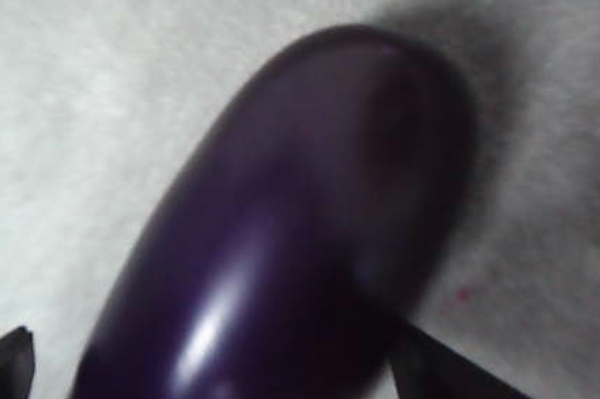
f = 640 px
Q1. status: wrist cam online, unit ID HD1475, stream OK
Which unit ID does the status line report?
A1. Unit ID HD1475

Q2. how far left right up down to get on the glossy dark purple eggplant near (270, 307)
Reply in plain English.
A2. Jog 0.008 m to the right and 0.021 m up.

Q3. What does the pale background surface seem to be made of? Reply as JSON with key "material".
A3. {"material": "fuzzy fabric"}

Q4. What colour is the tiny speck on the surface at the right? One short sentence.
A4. The speck is pinkish red.

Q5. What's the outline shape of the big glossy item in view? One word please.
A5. Oval

